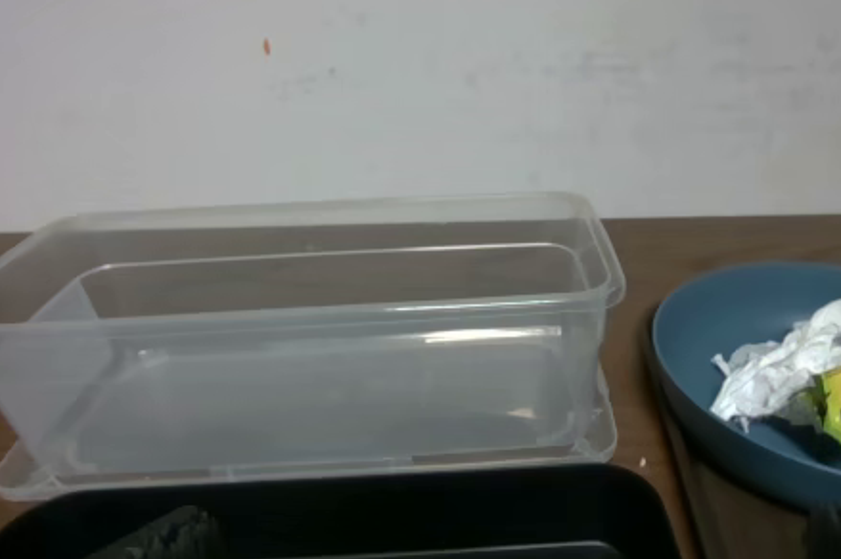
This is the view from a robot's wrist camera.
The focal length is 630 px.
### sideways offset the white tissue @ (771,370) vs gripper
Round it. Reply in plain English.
In the left-right direction, the white tissue @ (771,370) is displaced from the claw by 14 cm right.

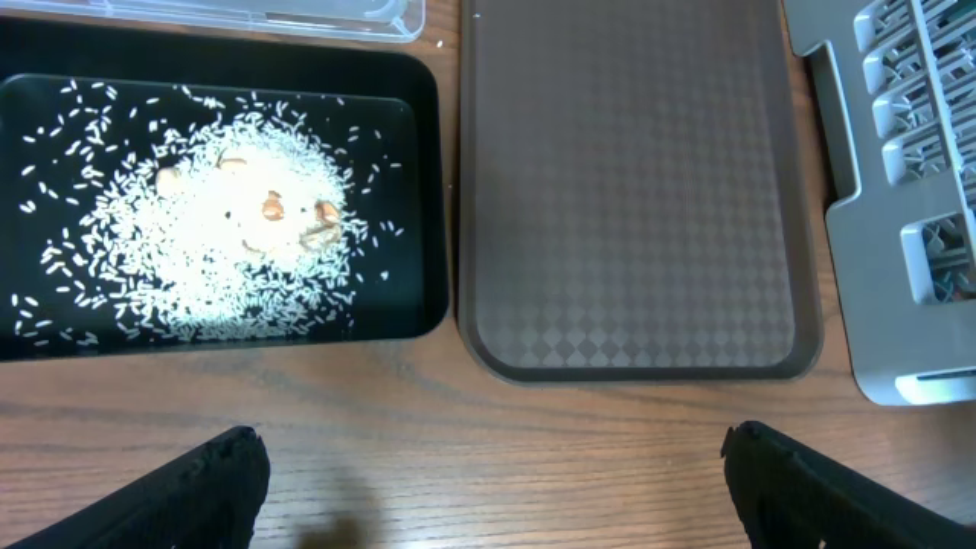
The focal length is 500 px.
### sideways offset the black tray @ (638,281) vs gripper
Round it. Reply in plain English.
In the left-right direction, the black tray @ (638,281) is displaced from the claw by 11 cm right.

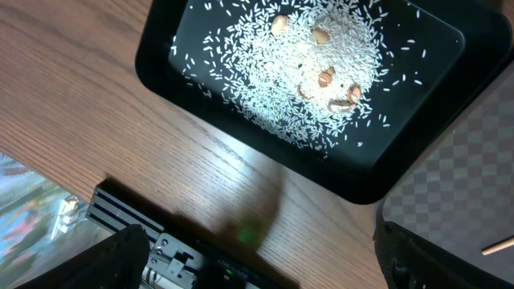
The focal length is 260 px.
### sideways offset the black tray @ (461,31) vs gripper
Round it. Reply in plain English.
In the left-right direction, the black tray @ (461,31) is displaced from the claw by 17 cm right.

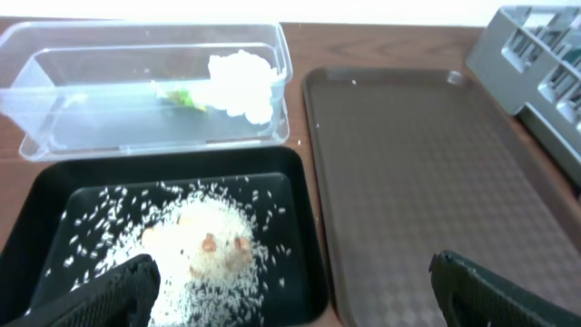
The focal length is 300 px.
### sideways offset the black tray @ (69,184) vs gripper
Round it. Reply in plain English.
In the left-right direction, the black tray @ (69,184) is displaced from the claw by 24 cm left.

